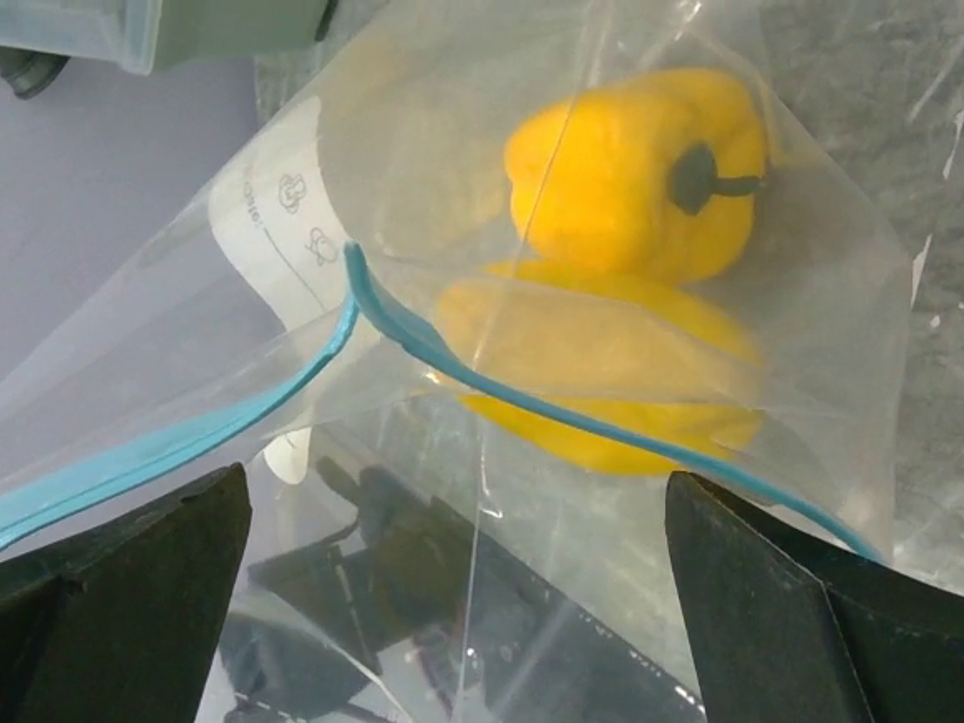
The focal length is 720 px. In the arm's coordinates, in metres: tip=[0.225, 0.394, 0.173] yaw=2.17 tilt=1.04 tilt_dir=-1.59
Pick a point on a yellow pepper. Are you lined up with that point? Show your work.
Yellow pepper: pixel (636, 161)
Where the gripper would land if lowered vertically: (858, 356)
Gap right in the picture ≈ -0.043 m
Gap up in the picture ≈ 0.061 m
Picture right, in the arm's axes = (cos(yaw), sin(yaw)) = (cos(2.17), sin(2.17)) = (-0.564, 0.826)
Picture up, in the arm's axes = (-sin(yaw), cos(yaw)) = (-0.826, -0.564)
Move = gap right × picture right + gap up × picture up = -0.043 × (-0.564, 0.826) + 0.061 × (-0.826, -0.564) = (-0.026, -0.070) m
Goal = tip + move = (0.225, 0.394) + (-0.026, -0.070) = (0.199, 0.324) m
Length of the move = √((-0.026)² + (-0.070)²) = 0.075 m
Lined up (within 0.02 m)? 0.075 ≥ 0.02, so no
